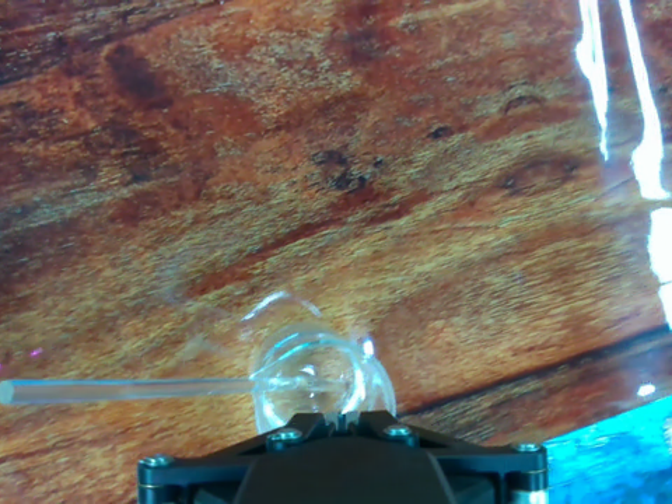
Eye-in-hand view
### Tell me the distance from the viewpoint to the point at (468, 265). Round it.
Around 20 in

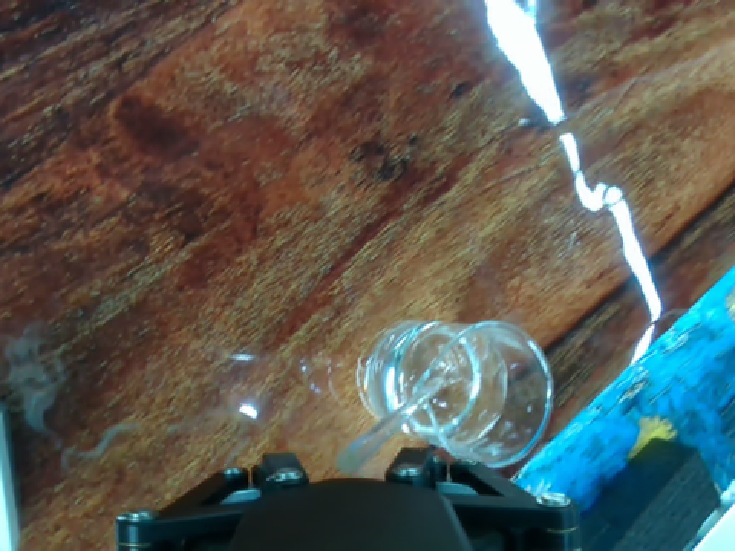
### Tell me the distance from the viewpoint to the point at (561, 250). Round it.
Around 22 in

